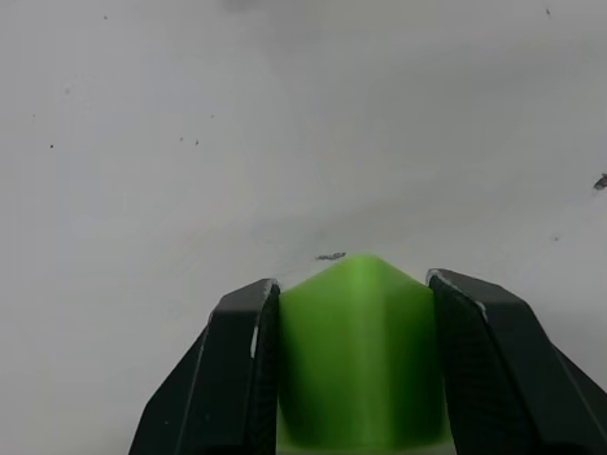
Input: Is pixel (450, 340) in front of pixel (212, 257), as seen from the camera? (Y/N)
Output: Y.
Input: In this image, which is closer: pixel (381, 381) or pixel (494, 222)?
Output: Pixel (381, 381).
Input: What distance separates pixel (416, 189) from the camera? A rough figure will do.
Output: 11 cm.
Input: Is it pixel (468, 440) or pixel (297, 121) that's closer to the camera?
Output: Pixel (468, 440).
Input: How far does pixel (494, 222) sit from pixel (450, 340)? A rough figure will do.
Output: 4 cm.
